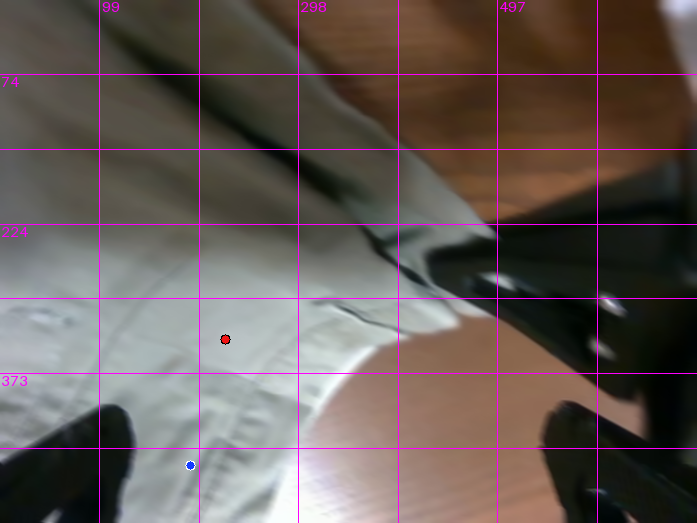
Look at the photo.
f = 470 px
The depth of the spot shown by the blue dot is 9.1 inches.
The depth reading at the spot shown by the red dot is 9.1 inches.
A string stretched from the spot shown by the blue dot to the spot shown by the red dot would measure 2.6 inches.
